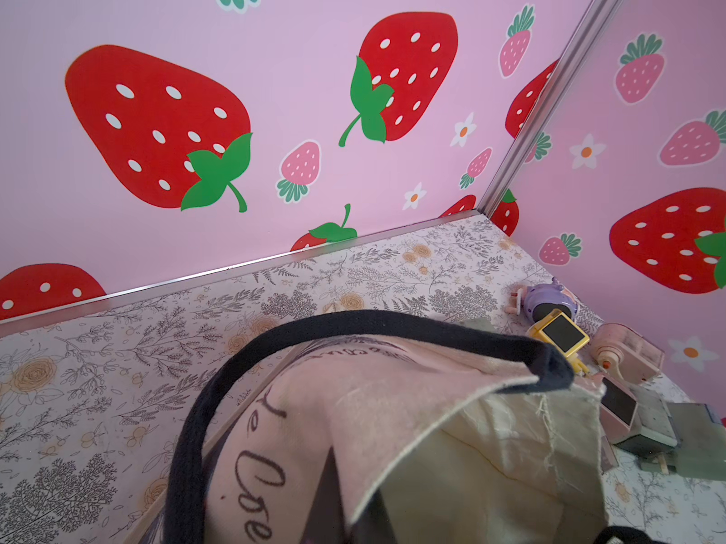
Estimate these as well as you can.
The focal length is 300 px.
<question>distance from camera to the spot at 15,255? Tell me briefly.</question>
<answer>Looking through the camera, the spot at 15,255 is about 13.1 in away.</answer>
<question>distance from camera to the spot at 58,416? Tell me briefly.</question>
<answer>Looking through the camera, the spot at 58,416 is about 12.1 in away.</answer>
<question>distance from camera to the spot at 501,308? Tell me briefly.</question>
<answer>Looking through the camera, the spot at 501,308 is about 22.2 in away.</answer>
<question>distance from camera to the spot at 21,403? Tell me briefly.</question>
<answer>Looking through the camera, the spot at 21,403 is about 12.1 in away.</answer>
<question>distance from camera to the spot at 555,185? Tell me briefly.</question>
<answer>Looking through the camera, the spot at 555,185 is about 27.0 in away.</answer>
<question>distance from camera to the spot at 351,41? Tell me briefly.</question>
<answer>Looking through the camera, the spot at 351,41 is about 15.2 in away.</answer>
